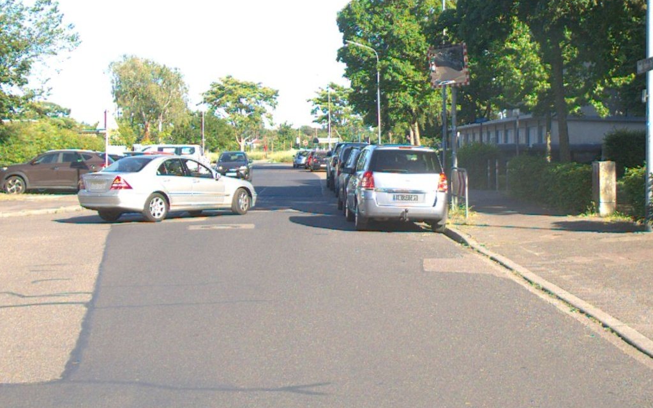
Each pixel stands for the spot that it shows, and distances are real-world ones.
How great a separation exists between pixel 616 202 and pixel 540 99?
19.5 meters

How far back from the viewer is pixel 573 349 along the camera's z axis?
7359 millimetres

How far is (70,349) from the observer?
7.63 meters

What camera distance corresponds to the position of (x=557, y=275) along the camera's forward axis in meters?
11.4

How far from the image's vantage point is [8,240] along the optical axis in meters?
16.6

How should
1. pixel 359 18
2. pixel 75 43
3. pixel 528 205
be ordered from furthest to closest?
pixel 359 18, pixel 75 43, pixel 528 205

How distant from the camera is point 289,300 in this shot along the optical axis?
9.69 meters

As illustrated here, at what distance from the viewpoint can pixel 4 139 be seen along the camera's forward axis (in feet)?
151

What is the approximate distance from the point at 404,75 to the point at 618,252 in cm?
6193

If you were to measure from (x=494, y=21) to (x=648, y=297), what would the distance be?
57.8 ft

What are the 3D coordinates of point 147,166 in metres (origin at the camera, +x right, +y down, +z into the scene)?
(-3.90, -0.80, 22.81)

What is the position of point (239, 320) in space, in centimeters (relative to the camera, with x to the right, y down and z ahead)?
(-72, 92, 868)

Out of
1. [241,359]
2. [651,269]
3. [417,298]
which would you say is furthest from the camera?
[651,269]

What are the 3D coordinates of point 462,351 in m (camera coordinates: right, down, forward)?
(0.96, 0.99, 7.25)

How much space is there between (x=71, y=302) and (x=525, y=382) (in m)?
5.03

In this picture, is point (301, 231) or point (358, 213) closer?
point (301, 231)

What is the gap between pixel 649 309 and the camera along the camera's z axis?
29.7 ft

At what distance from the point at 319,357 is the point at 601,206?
14.2 m

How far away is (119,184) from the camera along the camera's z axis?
73.1ft

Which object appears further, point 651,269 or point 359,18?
point 359,18

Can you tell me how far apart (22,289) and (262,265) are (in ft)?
9.38

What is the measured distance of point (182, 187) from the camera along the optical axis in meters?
23.4
